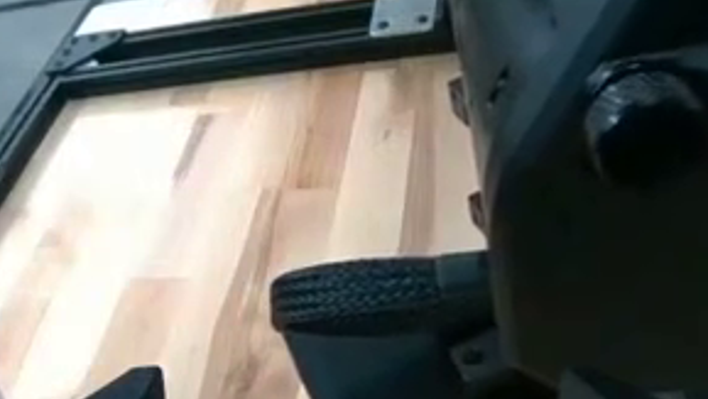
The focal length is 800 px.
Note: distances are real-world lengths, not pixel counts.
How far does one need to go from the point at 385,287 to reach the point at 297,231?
305 mm

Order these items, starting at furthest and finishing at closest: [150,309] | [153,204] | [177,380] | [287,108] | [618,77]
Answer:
1. [287,108]
2. [153,204]
3. [150,309]
4. [177,380]
5. [618,77]

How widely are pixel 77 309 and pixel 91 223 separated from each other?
89 millimetres

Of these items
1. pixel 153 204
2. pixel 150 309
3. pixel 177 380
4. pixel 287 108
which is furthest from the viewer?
pixel 287 108

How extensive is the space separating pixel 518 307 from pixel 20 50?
322.4cm

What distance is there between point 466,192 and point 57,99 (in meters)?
0.404

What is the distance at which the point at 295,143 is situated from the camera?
60.5 cm

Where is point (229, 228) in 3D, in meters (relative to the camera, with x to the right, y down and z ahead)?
(-0.086, 0.021, 0.539)

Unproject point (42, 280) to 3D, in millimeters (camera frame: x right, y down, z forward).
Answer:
(-215, 56, 530)

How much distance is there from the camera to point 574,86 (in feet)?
0.376

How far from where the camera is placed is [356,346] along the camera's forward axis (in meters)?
0.221

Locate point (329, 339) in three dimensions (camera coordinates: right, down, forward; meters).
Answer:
(-0.007, 0.040, 0.223)

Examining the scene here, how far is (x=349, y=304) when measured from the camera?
222 mm

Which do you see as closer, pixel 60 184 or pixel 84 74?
pixel 60 184

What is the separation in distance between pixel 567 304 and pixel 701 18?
0.047m

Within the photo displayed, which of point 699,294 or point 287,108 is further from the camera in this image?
point 287,108

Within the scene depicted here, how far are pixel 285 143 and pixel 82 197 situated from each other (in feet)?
0.532

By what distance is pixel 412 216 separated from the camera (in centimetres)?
51.7

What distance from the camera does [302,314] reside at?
0.740 feet

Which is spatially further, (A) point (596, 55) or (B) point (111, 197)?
(B) point (111, 197)

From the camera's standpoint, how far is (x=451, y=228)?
502mm

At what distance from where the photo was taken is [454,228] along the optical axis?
501 mm

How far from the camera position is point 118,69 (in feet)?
2.369
